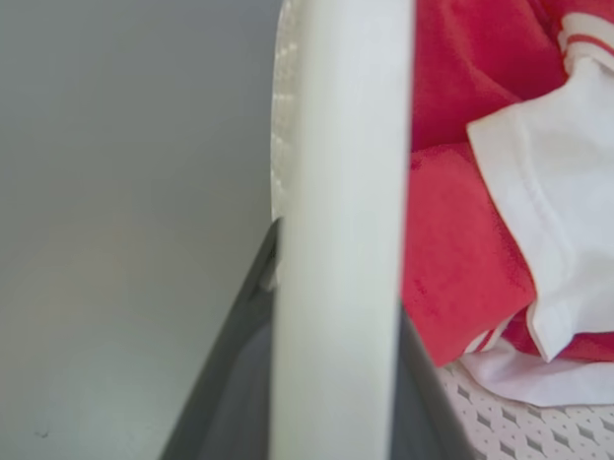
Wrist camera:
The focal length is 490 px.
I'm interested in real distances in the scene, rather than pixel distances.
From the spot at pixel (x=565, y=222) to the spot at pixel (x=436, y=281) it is 4.2 centimeters.
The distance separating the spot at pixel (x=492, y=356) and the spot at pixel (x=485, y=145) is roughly 9.1 centimeters.
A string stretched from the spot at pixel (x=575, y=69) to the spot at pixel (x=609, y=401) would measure 13.3 centimeters.
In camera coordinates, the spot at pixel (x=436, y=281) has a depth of 14.4 centimeters.
